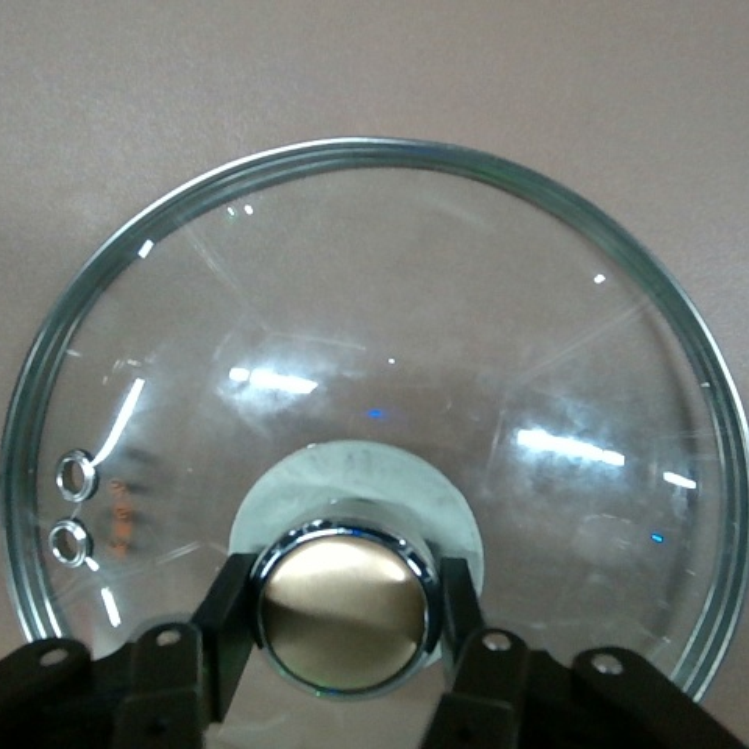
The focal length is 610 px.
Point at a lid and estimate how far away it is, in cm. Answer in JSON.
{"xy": [403, 303], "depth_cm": 19.4}
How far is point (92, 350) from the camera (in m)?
0.198
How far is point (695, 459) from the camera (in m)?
0.198
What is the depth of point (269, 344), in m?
0.197
